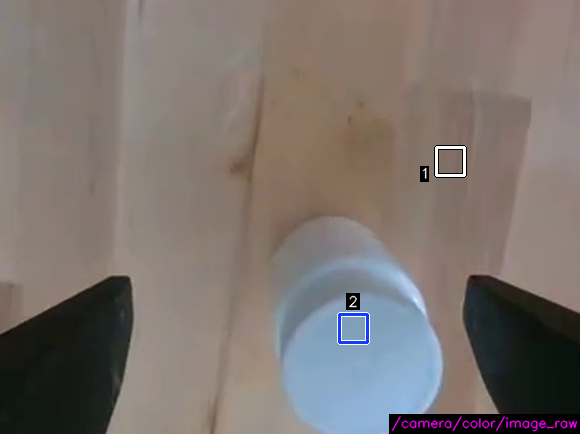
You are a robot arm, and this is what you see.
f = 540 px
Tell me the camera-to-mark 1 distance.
7.2 in
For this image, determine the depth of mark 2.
4.7 in
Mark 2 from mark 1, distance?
3.4 in
